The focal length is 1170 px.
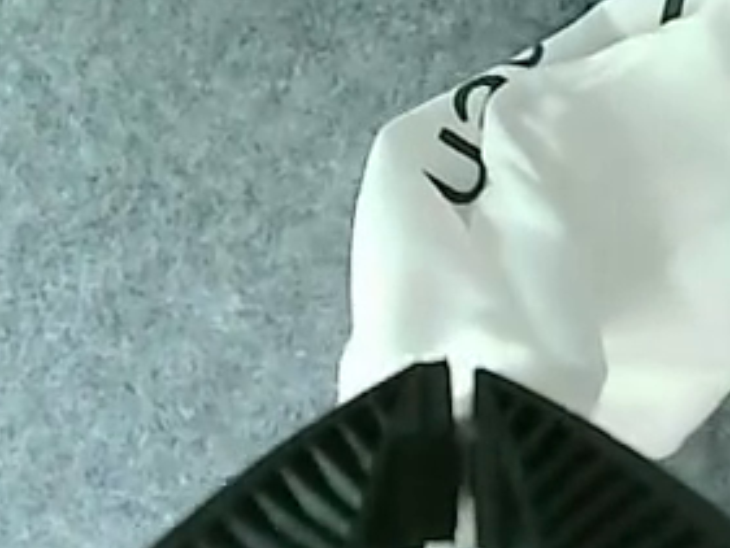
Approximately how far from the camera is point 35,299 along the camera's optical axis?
31.9 centimetres

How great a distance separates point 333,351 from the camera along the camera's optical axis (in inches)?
10.52

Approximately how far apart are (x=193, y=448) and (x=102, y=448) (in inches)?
1.16

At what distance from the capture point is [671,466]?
0.223 m

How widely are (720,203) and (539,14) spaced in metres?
0.066

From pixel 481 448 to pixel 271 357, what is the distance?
6.22 inches

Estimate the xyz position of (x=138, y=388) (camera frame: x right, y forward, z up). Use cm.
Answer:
(-5.5, 30.1, -2.8)

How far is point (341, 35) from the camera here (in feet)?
0.843

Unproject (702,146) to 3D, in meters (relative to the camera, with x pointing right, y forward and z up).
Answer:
(0.054, 0.183, 0.020)

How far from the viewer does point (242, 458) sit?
28.5cm

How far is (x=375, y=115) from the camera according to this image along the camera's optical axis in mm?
254

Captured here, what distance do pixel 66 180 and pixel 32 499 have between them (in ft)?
0.279

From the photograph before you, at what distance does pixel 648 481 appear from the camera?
0.108 metres

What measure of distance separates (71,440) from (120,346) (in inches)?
1.22

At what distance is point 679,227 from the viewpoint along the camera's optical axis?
0.612ft

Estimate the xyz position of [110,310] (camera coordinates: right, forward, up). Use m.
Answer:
(-0.062, 0.304, -0.009)

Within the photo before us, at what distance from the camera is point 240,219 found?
0.278 metres
